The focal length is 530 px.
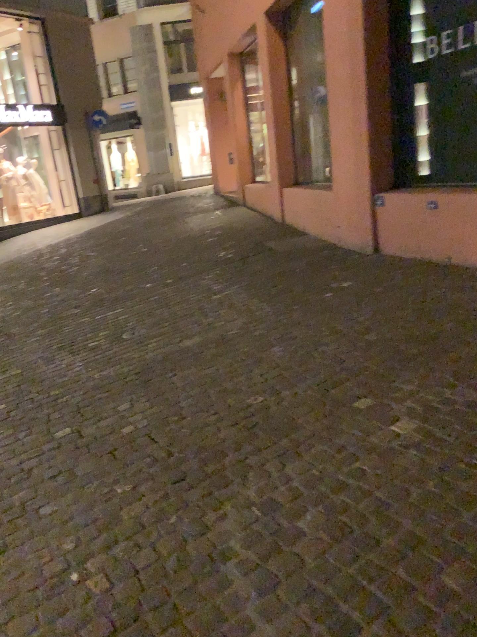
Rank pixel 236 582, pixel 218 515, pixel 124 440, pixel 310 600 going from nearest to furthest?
pixel 310 600 → pixel 236 582 → pixel 218 515 → pixel 124 440

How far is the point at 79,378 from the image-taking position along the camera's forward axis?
3928mm

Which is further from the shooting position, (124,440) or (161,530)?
(124,440)

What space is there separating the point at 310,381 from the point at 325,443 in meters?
0.71

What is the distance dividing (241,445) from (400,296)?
2291mm

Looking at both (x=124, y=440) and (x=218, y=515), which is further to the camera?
(x=124, y=440)

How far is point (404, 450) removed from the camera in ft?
7.50

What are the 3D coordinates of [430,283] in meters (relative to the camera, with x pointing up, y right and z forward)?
(0.24, 1.64, 4.47)

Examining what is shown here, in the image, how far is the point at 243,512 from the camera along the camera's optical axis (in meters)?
2.10

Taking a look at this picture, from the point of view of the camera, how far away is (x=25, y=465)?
2.83 meters

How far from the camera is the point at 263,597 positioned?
5.50ft

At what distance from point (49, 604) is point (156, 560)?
386mm

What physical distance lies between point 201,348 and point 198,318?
0.78m

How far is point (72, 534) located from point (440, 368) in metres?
2.08

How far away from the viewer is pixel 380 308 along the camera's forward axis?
4117mm

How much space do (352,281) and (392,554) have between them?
344 cm

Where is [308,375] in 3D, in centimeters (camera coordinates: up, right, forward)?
(-39, 43, 323)

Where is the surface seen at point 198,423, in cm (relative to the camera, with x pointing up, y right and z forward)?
(-62, -21, 291)

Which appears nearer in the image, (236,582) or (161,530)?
(236,582)

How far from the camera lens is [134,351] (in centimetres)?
427

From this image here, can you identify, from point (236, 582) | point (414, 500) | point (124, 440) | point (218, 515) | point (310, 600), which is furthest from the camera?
point (124, 440)

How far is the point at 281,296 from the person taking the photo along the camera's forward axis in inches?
195

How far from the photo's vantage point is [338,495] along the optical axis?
2088 mm
